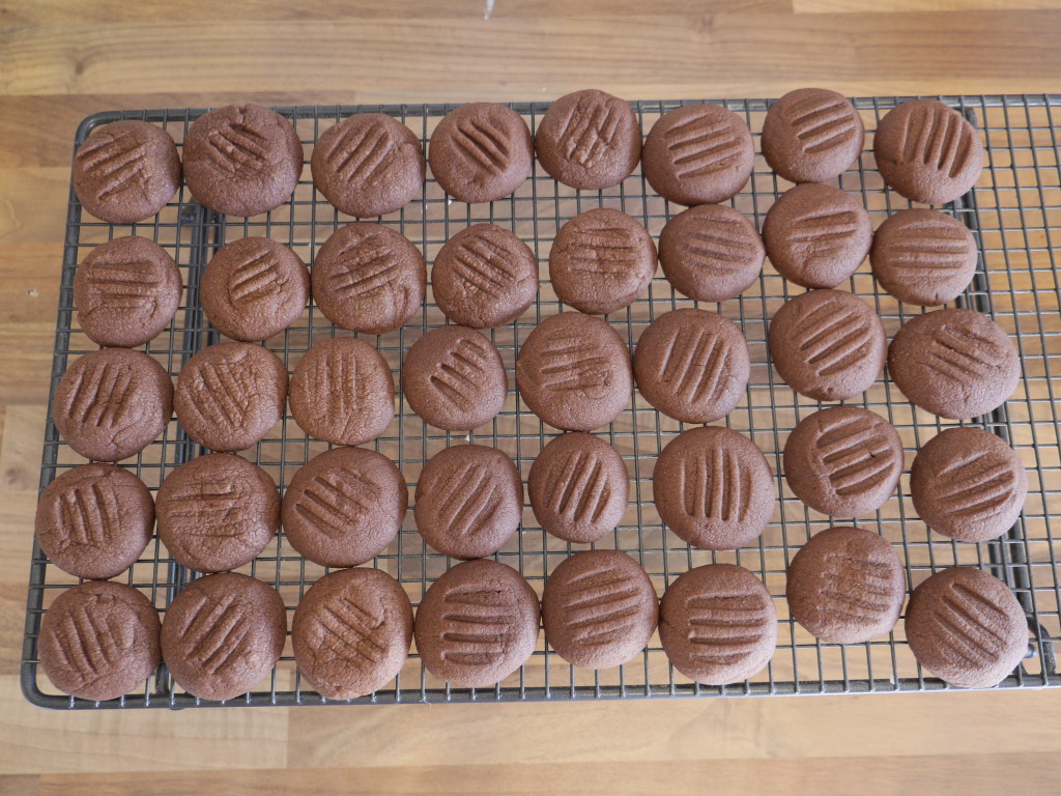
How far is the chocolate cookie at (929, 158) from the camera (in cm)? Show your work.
Opposite edges: (873, 151), (984, 151)
Physical size ≈ 5.0 cm
Apparent size = 984 - 873 = 111 px
Focal length ≈ 920 px
Distance = focal length × physical size / apparent size = 920 × 5.0 / 111 = 41.4 cm
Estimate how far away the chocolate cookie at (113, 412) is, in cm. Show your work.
Opposite edges: (53, 404), (172, 404)
Physical size ≈ 5.0 cm
Apparent size = 172 - 53 = 119 px
Distance = focal length × physical size / apparent size = 920 × 5.0 / 119 = 38.7 cm
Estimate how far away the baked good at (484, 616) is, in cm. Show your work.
Opposite edges: (477, 559), (477, 687)
Physical size ≈ 5.2 cm
Apparent size = 687 - 559 = 128 px
Distance = focal length × physical size / apparent size = 920 × 5.2 / 128 = 37.4 cm
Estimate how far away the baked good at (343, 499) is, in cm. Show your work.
Opposite edges: (281, 505), (407, 505)
Physical size ≈ 5.2 cm
Apparent size = 407 - 281 = 126 px
Distance = focal length × physical size / apparent size = 920 × 5.2 / 126 = 38.0 cm
